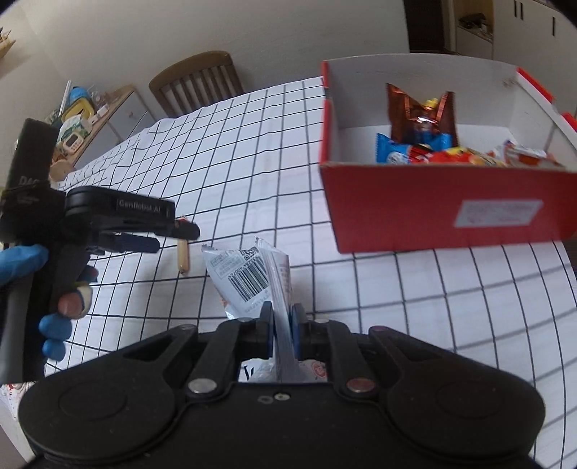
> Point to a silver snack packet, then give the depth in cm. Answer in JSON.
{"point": [249, 278], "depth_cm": 16}
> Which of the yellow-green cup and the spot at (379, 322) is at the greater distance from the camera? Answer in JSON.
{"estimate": null}
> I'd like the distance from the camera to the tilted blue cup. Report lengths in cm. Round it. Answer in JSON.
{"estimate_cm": null}
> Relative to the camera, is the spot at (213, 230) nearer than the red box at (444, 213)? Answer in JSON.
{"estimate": false}
